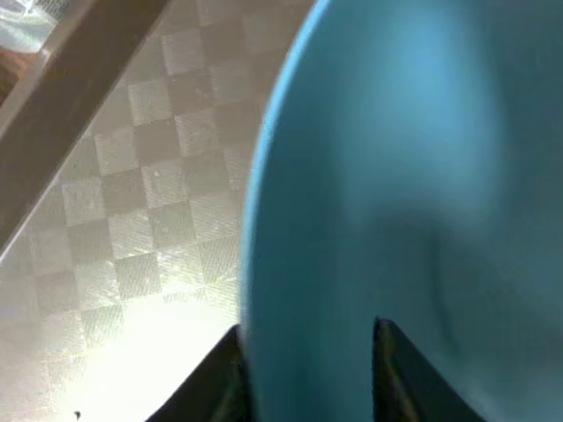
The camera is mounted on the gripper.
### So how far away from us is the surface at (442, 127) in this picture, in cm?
10.9 centimetres

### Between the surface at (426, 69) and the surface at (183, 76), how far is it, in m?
0.070 metres

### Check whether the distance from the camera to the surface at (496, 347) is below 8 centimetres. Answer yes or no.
No

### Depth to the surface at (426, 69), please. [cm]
10.3 centimetres

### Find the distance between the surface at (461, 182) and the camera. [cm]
11.2 centimetres

